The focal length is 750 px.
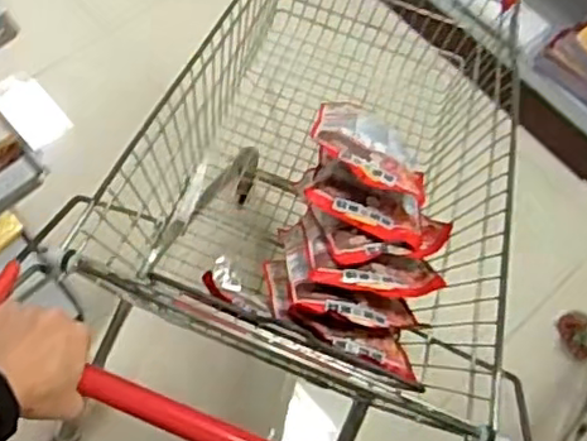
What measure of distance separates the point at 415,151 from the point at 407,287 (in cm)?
35.7

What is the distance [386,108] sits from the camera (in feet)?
4.53

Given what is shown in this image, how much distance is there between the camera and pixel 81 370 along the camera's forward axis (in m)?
0.60

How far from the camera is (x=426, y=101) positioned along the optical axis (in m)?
1.38

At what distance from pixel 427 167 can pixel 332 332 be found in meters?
0.42

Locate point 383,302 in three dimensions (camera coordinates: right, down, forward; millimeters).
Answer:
(123, 115, 1099)

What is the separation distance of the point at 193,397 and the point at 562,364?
2.702ft

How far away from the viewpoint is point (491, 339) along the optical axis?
851 mm

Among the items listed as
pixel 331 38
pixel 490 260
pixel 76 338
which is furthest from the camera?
pixel 331 38

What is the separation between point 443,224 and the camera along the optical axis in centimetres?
112.3

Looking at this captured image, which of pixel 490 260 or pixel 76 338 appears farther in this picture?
pixel 490 260

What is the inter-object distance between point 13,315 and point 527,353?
1.41 metres

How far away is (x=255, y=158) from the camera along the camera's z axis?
1.32 m

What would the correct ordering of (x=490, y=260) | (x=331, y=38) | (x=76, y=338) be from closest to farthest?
(x=76, y=338) < (x=490, y=260) < (x=331, y=38)

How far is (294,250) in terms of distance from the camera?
3.768 feet

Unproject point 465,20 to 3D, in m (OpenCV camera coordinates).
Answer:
(0.448, -0.532, 2.040)

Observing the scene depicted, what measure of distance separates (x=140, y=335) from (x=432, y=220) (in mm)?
834

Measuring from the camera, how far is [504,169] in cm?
100.4

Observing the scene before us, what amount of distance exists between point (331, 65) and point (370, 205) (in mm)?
359

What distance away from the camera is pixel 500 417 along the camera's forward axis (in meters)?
0.78

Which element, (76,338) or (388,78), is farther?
(388,78)

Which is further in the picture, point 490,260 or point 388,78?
point 388,78

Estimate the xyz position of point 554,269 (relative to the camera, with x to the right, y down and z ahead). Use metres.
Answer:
(0.593, 0.110, 1.839)
